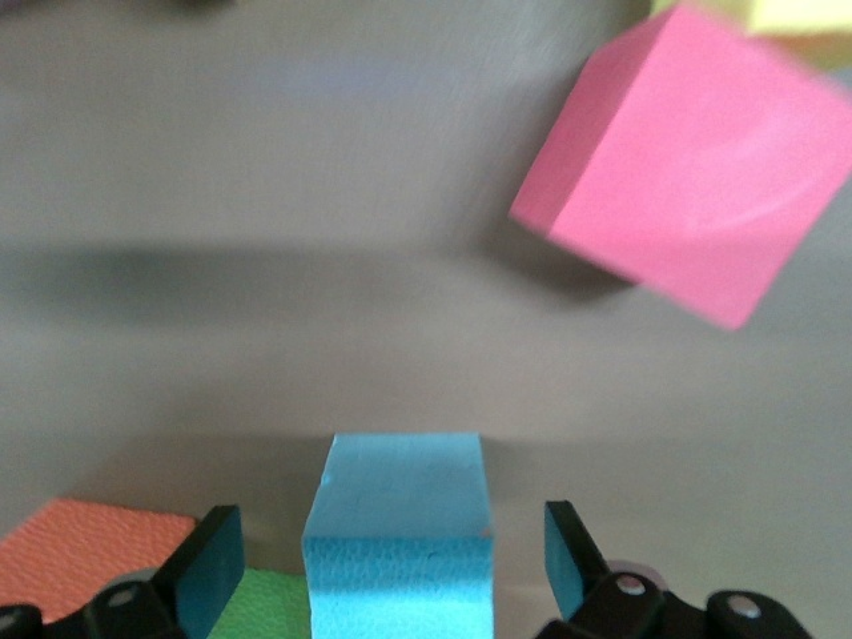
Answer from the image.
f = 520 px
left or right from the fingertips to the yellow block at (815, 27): right
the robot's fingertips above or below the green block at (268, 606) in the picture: above
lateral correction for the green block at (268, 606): left
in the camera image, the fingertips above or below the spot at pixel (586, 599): above
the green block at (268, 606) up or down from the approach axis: down
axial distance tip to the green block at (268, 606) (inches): 1.2
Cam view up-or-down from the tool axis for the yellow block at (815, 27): up
